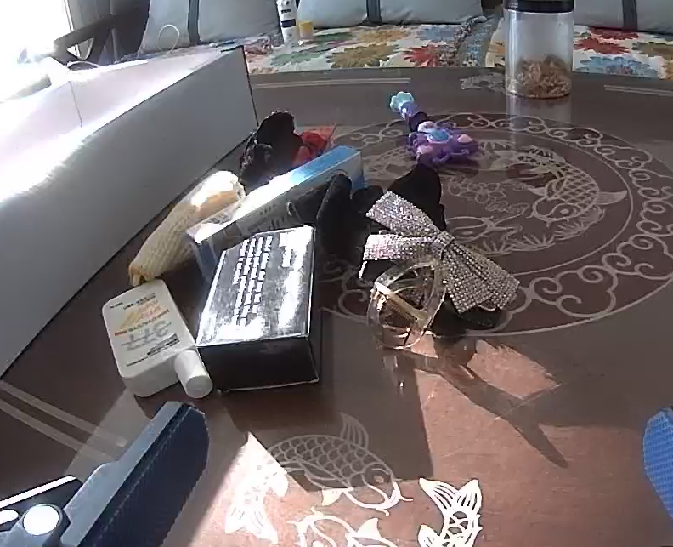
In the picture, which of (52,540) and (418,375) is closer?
(52,540)

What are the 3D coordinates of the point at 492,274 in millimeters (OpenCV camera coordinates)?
(80, 1, 260)

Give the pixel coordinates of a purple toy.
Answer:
(439, 141)

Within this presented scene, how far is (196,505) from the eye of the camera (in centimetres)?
21.7

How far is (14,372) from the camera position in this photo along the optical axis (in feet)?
1.022

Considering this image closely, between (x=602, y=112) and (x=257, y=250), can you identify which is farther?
(x=602, y=112)

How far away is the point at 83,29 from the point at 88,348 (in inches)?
63.43

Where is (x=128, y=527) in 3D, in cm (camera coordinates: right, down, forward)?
(-3.8, 4.4, 8.0)

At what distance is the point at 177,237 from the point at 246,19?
1371 millimetres

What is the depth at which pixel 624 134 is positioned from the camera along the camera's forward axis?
1.441 ft

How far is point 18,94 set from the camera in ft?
4.604

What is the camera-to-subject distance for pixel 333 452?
0.231 metres

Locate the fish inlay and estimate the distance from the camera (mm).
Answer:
[361,532], 195 mm

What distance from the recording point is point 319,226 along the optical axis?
12.64 inches

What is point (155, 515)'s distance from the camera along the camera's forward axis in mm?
90

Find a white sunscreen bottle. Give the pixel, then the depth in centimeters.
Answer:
(149,332), 29.8 centimeters

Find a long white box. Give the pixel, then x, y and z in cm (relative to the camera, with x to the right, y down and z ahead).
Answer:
(14, 225), at (-22.4, -3.0, 31.0)

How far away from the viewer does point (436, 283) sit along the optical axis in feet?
0.831

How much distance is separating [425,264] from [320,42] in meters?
1.162

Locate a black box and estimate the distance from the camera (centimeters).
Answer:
(263, 301), 27.1 centimeters

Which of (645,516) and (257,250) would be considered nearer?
(645,516)

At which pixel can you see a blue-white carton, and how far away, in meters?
(277, 201), 0.347 meters

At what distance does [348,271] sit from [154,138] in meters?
0.225
